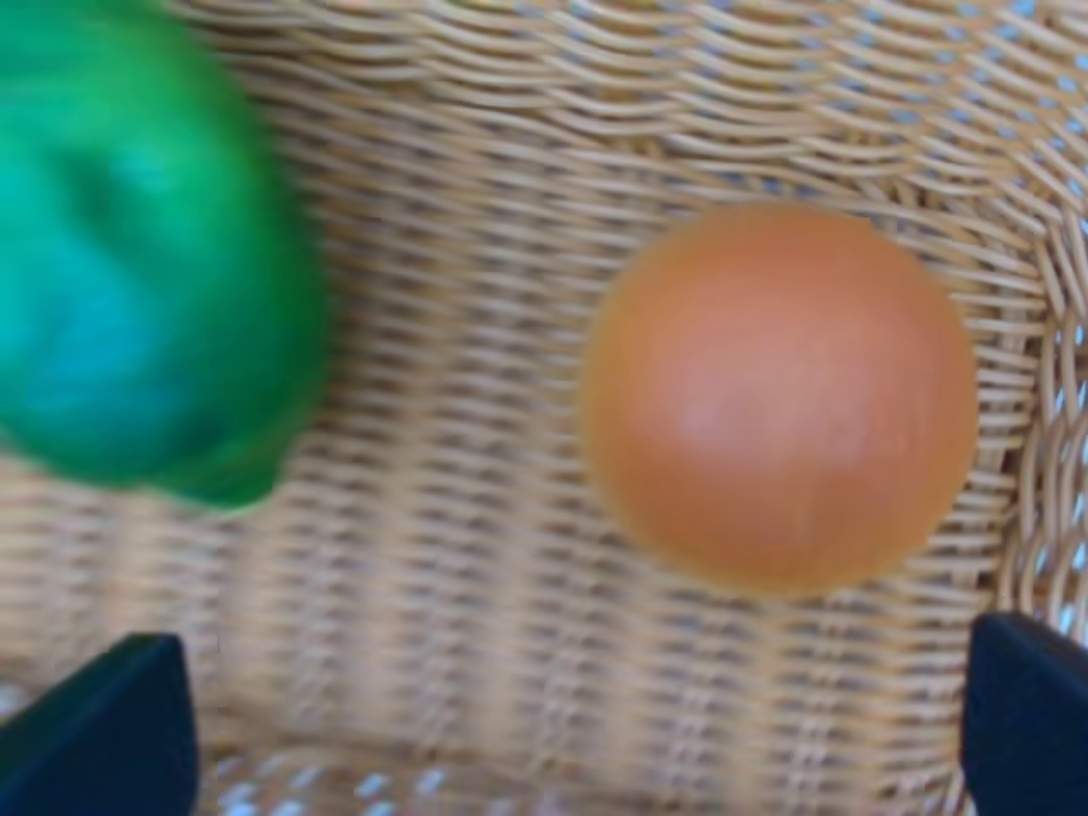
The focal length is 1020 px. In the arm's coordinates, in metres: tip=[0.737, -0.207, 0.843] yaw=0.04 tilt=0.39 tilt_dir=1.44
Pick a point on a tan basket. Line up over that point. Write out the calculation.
Tan basket: pixel (436, 595)
Spot straight below the gripper: (533, 562)
Error right in the picture ≈ -0.019 m
Error up in the picture ≈ -0.006 m
Picture right, in the arm's axes = (cos(yaw), sin(yaw)) = (cos(0.04), sin(0.04)) = (0.999, 0.040)
Picture up, in the arm's axes = (-sin(yaw), cos(yaw)) = (-0.040, 0.999)
Move = error right × picture right + error up × picture up = -0.019 × (0.999, 0.040) + (-0.006) × (-0.040, 0.999) = (-0.019, -0.007) m
Goal = tip + move = (0.737, -0.207) + (-0.019, -0.007) = (0.718, -0.214) m
Length of the move = √((-0.019)² + (-0.007)²) = 0.02025 m
Already lined up (within 0.02 m)? 0.02025 ≥ 0.02, so no
